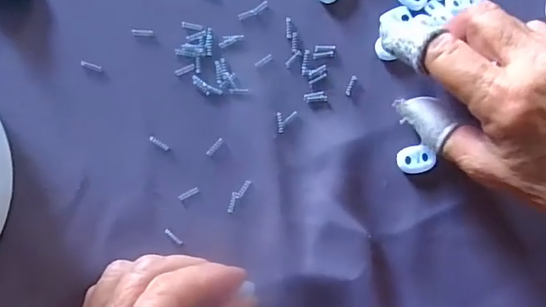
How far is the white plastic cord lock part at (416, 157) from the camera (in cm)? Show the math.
Endpoints: (395, 159), (436, 159)
Actual span: about 2.3 cm
Apparent span = 436 - 395 = 41 px
Focal length: about 480 px
Depth = focal length * actual span / apparent span = 480 * 2.3 / 41 = 26.9 cm
